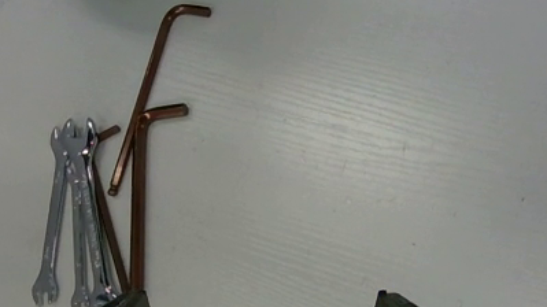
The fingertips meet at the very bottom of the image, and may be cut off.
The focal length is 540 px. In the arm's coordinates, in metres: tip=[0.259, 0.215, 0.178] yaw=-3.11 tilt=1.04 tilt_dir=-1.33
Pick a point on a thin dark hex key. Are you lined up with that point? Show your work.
Thin dark hex key: at (185, 10)
Spot straight below the gripper: (364, 305)
Error right in the image: about -0.118 m
Error up in the image: about 0.206 m
Image right, in the arm's axes = (cos(yaw), sin(yaw)) = (cos(-3.11), sin(-3.11)) = (-1.000, -0.032)
Image up, in the arm's axes = (-sin(yaw), cos(yaw)) = (0.032, -1.000)
Move = error right * image right + error up * image up = -0.118 * (-1.000, -0.032) + 0.206 * (0.032, -1.000) = (0.125, -0.202) m
New position = tip + move = (0.259, 0.215) + (0.125, -0.202) = (0.384, 0.013) m
Distance to move = sqrt(0.125^2 + (-0.202)^2) = 0.238 m
Lined up (within 0.02 m)? 0.238 >= 0.02, so no
